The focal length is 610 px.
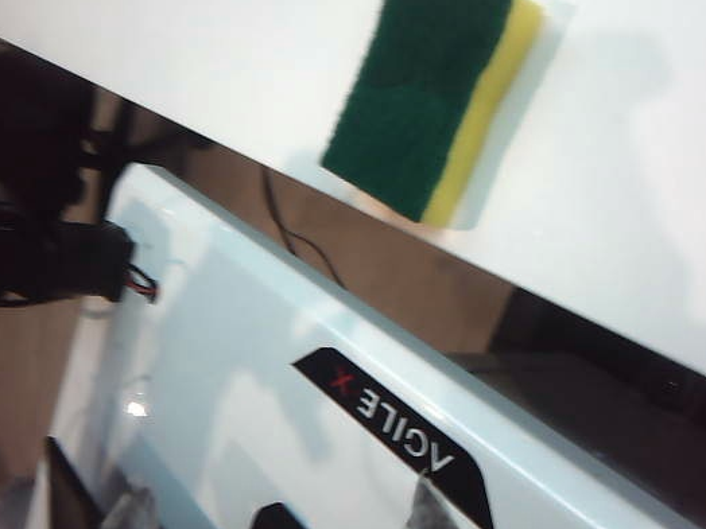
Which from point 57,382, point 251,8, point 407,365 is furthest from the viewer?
point 57,382

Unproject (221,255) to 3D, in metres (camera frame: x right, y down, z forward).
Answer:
(-0.091, -0.007, 0.425)

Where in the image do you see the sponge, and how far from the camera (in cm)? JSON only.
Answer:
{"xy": [439, 92], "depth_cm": 26.6}

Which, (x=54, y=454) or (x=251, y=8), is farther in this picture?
(x=54, y=454)

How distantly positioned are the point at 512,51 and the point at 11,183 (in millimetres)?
1683

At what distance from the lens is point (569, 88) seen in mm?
253

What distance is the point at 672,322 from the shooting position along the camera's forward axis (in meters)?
0.23

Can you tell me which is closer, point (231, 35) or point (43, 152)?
point (231, 35)

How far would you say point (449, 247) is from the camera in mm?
292

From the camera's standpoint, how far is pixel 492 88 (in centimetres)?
26.2

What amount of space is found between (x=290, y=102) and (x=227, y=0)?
0.11 m

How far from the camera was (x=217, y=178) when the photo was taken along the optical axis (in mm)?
1863

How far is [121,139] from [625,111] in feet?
6.76

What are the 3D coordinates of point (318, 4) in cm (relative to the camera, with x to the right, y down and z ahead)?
(-2.0, -15.3, 35.8)

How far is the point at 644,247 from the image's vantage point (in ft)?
0.76

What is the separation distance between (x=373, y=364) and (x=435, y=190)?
0.352 ft

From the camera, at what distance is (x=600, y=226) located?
0.24 meters

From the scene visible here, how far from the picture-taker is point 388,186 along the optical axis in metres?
0.28
